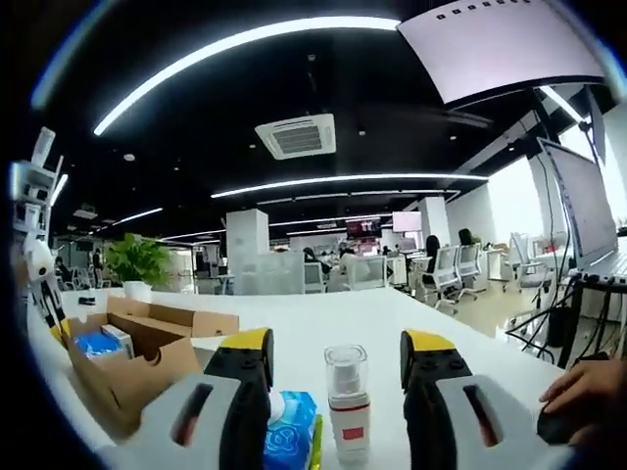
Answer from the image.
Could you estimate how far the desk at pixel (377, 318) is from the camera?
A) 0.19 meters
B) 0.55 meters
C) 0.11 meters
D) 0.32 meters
B)
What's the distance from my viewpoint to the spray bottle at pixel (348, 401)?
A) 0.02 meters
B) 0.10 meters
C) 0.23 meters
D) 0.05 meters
B)
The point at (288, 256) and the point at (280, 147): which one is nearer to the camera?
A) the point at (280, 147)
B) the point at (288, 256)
B)
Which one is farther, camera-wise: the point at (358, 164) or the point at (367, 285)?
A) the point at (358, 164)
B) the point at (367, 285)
A)
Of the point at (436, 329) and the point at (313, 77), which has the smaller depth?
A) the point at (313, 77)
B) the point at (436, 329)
B)
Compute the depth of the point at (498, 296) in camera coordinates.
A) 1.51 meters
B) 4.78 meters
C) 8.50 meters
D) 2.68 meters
D)
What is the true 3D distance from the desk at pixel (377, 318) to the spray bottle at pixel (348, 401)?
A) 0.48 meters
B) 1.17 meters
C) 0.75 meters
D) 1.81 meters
A)
